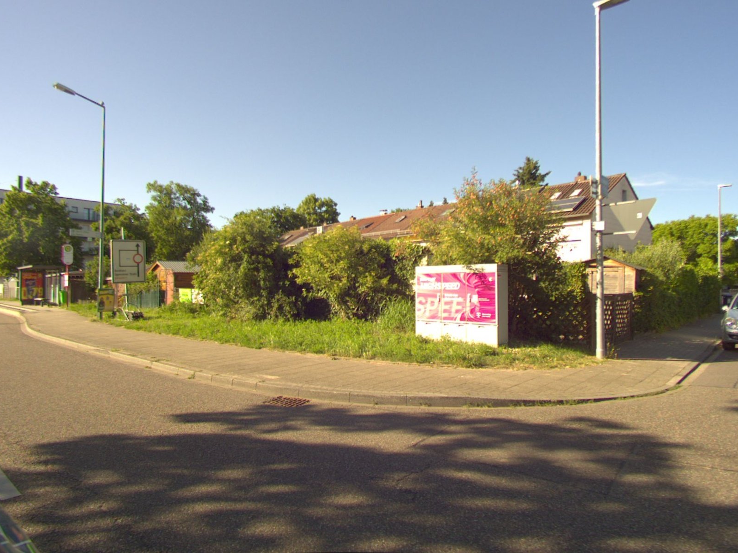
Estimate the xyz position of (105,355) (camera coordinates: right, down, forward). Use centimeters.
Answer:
(-583, 169, 993)

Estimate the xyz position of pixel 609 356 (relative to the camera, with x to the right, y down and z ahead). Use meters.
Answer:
(4.74, 1.55, 9.30)

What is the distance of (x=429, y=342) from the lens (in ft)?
33.0

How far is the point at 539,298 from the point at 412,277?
11.7 feet

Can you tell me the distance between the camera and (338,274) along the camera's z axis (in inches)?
527

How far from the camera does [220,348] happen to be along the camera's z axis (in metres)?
10.2

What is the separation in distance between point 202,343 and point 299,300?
3.97 meters

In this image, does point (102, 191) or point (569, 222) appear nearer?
point (569, 222)

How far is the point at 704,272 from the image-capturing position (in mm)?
20721

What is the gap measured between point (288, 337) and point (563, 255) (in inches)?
249

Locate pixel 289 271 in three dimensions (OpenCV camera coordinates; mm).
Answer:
(-2788, -173, 15977)

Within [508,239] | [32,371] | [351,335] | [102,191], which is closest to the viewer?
[32,371]

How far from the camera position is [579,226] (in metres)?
9.55

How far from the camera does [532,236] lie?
9.63 m

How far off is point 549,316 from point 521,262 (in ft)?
4.50

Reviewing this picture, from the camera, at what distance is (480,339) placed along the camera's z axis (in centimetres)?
958

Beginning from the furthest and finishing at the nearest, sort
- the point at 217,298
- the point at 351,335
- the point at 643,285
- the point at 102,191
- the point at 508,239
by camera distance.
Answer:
the point at 102,191 > the point at 217,298 > the point at 643,285 > the point at 351,335 > the point at 508,239

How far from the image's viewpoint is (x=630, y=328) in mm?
12092

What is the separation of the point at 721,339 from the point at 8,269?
5322 cm

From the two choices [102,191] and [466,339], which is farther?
[102,191]

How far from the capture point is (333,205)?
2860 inches

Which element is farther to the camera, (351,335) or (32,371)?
(351,335)

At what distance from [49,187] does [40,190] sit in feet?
6.16
